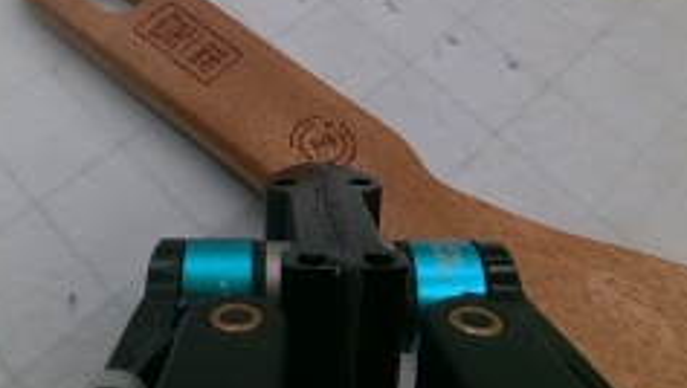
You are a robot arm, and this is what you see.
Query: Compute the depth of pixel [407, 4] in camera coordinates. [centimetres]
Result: 14.8 centimetres
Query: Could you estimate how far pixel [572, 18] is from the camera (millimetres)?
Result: 156 millimetres
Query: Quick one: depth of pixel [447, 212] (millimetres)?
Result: 108 millimetres
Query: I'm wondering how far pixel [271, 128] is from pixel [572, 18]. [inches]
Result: 3.4 inches
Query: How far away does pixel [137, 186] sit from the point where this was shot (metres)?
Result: 0.114 metres
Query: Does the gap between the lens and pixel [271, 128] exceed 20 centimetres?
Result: no
